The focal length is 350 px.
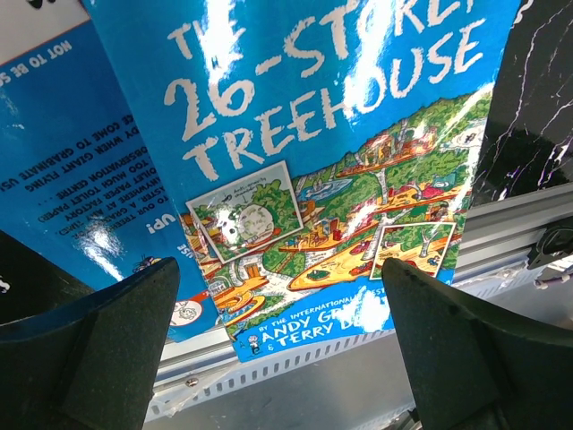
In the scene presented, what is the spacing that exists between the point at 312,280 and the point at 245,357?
0.235ft

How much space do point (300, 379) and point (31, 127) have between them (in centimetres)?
34.3

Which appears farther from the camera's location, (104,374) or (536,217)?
(536,217)

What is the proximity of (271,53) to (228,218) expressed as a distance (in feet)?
0.199

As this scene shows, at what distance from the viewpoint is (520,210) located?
32.4 centimetres

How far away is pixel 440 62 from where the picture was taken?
0.119m

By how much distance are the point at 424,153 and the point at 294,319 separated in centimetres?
11.3

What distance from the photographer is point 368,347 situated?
1.266ft

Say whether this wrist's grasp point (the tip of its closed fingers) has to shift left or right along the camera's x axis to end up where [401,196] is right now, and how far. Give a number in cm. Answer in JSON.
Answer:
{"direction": "right", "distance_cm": 5.3}

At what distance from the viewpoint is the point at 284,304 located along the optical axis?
18.4 cm

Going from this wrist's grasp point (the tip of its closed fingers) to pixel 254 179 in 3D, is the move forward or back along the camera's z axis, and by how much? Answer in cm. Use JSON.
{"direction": "back", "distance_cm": 2.5}

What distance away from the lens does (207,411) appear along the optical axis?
0.336m

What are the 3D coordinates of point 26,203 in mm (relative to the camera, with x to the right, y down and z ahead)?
(-93, -5, 122)

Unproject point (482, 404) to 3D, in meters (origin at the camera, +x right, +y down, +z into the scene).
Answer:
(0.043, 0.041, 0.076)

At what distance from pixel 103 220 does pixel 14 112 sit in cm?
4.9

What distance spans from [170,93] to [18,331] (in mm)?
66

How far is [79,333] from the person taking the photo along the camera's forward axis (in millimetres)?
76

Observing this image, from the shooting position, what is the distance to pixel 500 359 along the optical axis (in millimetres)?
70

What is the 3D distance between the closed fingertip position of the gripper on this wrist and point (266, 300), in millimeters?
37

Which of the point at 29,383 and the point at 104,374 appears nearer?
the point at 29,383

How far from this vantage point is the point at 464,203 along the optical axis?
0.165 metres

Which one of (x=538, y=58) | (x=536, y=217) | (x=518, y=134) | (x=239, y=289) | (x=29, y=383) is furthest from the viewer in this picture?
(x=536, y=217)

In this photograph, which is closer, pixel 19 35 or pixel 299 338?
pixel 19 35

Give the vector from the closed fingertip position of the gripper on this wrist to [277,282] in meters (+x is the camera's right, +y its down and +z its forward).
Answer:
(-0.003, 0.012, 0.021)

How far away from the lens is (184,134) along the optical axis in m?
0.104

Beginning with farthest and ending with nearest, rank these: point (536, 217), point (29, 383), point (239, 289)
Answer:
point (536, 217), point (239, 289), point (29, 383)

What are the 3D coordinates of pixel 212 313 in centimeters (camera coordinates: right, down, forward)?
(-4.4, 5.6, 20.5)
